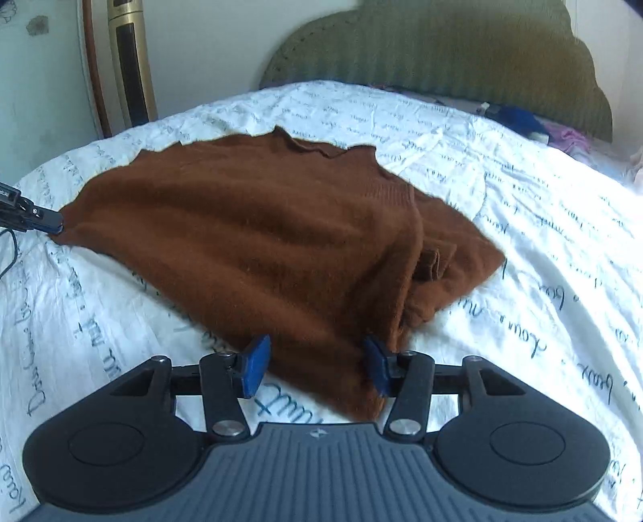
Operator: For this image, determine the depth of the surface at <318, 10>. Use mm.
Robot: 815 mm
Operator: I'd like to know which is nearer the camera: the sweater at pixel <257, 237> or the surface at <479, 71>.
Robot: The sweater at pixel <257, 237>
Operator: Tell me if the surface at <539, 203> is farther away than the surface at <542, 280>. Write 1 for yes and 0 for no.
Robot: 1
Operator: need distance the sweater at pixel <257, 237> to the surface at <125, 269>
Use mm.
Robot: 121 mm
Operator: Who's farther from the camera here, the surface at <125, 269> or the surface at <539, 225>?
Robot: The surface at <539, 225>
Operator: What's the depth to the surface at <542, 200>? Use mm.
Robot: 310 mm
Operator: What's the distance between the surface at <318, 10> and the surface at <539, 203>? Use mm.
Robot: 1060 mm
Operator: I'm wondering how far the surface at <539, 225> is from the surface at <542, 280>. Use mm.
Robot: 102 mm
